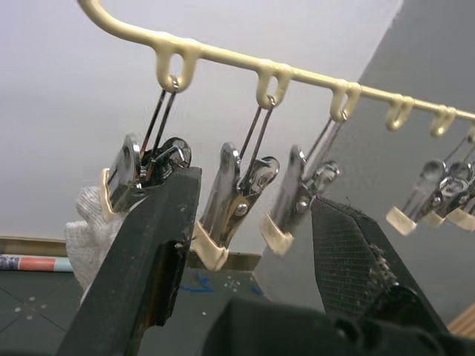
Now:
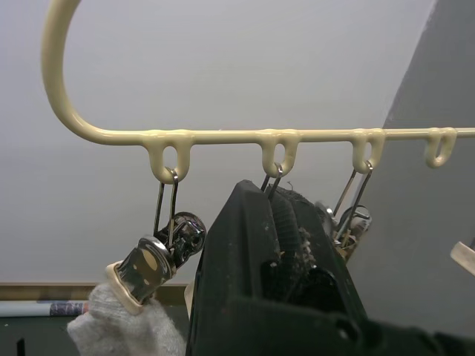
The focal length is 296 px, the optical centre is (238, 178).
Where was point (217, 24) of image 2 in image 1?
out of view
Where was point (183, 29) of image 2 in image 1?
out of view
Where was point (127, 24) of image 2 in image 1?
out of view
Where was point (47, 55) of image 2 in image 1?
out of view
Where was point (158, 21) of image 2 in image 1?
out of view
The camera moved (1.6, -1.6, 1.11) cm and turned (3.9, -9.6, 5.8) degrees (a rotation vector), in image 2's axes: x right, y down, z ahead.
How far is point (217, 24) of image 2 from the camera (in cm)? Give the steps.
Match in image 1: out of view, so can't triangulate
Estimated depth: about 53.6 cm
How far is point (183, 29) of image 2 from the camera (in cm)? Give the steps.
Match in image 1: out of view, so can't triangulate
Estimated depth: about 52.8 cm
